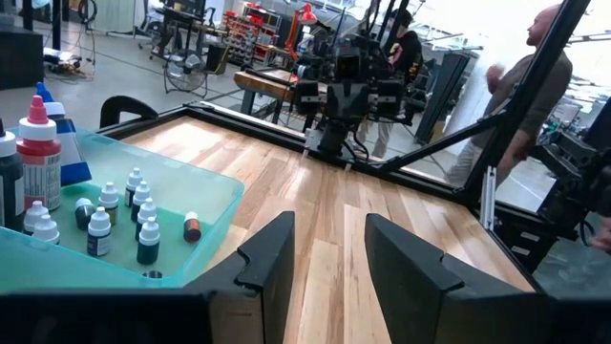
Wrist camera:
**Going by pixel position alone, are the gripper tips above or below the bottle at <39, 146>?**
below

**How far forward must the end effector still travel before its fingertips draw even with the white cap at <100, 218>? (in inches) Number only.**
6.4

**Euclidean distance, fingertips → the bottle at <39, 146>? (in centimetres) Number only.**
33.4

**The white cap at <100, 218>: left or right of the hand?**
left

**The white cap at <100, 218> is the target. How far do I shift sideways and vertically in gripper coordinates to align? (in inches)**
left 8.2 and down 3.2

